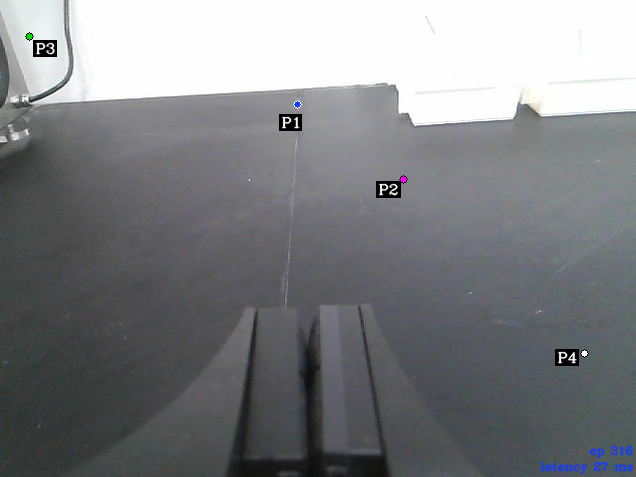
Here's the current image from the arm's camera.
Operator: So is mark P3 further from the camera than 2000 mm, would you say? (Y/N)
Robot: N
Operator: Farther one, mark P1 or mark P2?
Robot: mark P1
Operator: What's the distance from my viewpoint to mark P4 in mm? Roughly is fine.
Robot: 301 mm
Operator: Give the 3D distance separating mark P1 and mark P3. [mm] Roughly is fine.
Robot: 450 mm
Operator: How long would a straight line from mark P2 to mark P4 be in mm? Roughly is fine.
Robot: 259 mm
